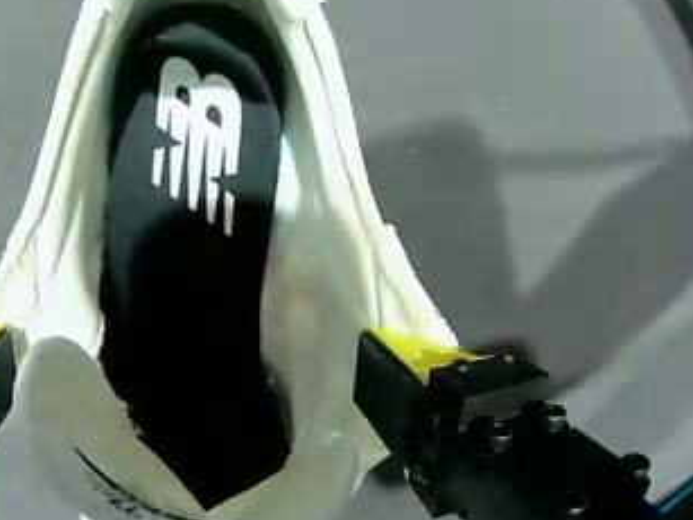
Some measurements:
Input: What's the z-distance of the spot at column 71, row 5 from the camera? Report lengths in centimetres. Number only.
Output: 16
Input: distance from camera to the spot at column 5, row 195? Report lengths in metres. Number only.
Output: 0.17
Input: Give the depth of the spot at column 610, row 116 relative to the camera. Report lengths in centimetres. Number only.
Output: 27
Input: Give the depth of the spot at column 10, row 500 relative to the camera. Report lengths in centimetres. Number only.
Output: 18
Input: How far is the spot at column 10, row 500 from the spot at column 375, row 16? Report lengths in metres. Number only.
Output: 0.31
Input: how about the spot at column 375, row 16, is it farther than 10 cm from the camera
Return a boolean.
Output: true
